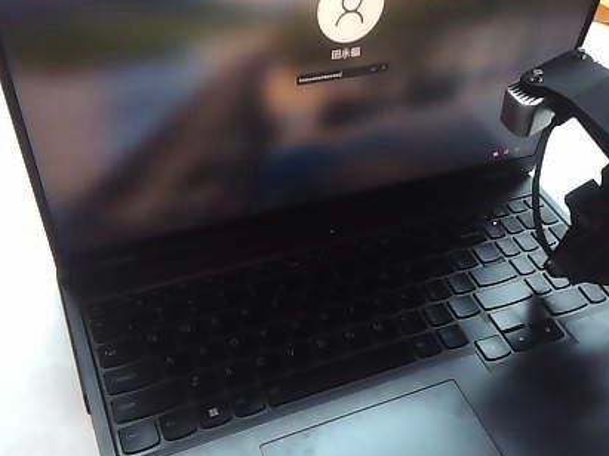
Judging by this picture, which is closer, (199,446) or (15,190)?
(199,446)

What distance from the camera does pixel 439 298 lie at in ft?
1.424

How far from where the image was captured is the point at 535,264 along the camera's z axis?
46.2 centimetres

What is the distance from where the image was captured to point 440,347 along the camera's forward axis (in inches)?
15.88

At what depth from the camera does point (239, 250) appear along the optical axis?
0.450 metres

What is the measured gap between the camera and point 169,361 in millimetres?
386

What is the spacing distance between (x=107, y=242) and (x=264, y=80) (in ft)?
0.454

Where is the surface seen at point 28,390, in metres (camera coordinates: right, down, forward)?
(-0.158, 0.094, 0.392)

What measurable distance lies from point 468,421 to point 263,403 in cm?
11.6

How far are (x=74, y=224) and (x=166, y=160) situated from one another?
2.59 inches

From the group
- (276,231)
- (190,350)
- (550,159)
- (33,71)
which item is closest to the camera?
(33,71)

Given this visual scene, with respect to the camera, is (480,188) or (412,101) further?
(480,188)

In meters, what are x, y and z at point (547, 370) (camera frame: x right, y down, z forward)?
(0.147, 0.086, 0.396)

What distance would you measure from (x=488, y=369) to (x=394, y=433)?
75 mm

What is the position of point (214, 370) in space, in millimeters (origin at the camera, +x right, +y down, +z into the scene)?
(-52, 82, 383)

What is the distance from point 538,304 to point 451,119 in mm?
137

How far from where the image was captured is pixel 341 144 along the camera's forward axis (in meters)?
0.431

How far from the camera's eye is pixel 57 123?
35.1 cm

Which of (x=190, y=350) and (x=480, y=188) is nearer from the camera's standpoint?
(x=190, y=350)

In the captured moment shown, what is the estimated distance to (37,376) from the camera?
15.70 inches

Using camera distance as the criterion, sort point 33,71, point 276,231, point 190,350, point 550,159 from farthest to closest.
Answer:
point 550,159
point 276,231
point 190,350
point 33,71

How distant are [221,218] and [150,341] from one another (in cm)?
9.1

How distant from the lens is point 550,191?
0.561 m
